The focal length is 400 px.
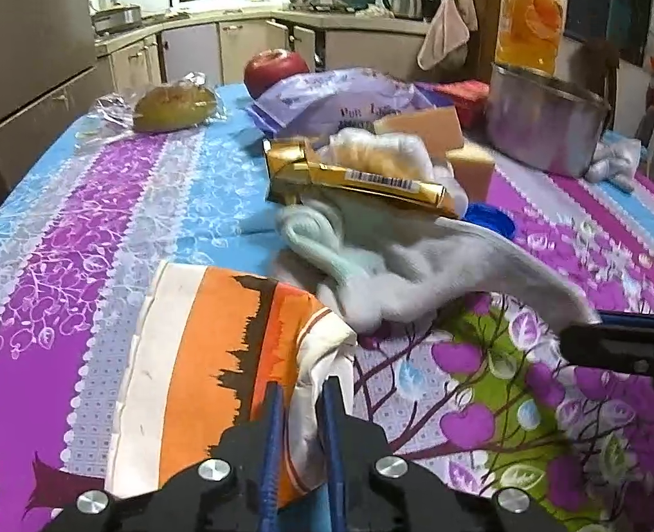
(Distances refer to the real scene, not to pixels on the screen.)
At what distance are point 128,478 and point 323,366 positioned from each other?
0.260 feet

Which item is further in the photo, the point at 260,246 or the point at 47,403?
the point at 260,246

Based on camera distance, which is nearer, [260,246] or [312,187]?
[312,187]

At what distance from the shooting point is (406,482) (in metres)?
0.07

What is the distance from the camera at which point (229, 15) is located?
2349 mm

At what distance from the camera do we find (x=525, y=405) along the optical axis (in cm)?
15.3

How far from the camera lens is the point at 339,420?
3.70 inches

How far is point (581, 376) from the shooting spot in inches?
6.49

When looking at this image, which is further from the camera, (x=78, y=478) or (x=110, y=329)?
(x=110, y=329)

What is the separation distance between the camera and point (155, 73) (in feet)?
6.54

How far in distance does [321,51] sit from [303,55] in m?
0.15

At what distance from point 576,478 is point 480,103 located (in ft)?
1.32

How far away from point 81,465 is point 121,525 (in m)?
0.09

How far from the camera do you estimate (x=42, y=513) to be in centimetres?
10.0

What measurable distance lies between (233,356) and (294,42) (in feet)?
5.91

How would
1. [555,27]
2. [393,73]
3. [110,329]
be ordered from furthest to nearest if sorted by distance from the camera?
[393,73]
[555,27]
[110,329]

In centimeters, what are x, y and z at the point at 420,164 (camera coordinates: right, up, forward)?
(4.7, 5.1, 18.9)

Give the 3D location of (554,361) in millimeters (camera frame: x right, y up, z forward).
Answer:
(117, -46, 173)

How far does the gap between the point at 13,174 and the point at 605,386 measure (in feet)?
2.66

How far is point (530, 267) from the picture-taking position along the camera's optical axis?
15.2cm

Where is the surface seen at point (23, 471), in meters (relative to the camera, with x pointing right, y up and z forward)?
(-0.128, -0.084, 0.112)

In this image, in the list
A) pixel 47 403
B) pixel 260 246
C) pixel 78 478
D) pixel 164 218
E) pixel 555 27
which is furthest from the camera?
pixel 555 27

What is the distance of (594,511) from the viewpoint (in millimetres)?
110
